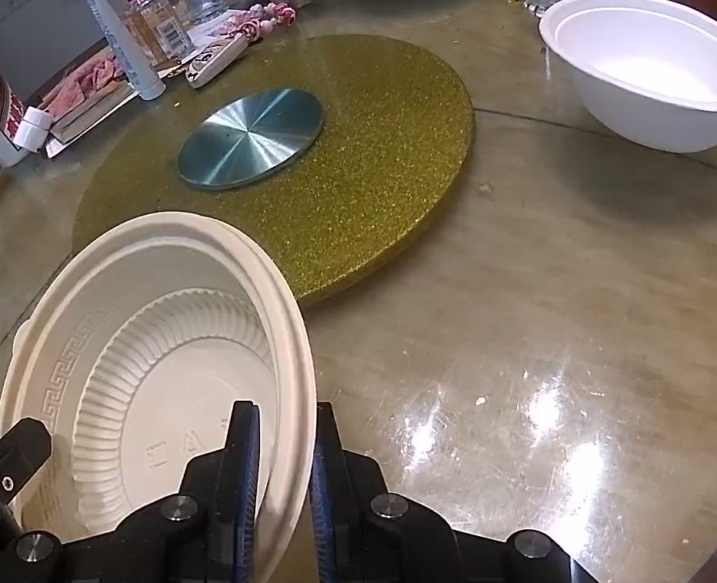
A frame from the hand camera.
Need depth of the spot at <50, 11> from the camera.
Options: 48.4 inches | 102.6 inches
48.4 inches
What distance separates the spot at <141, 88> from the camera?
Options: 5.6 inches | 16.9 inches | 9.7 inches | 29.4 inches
16.9 inches
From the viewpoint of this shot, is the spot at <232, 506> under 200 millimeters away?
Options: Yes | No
Yes
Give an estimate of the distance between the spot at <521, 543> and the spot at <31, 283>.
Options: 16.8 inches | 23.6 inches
16.8 inches
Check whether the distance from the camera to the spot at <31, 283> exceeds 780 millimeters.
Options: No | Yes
No
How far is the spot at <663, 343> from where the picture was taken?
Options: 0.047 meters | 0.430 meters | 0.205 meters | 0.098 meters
0.205 meters
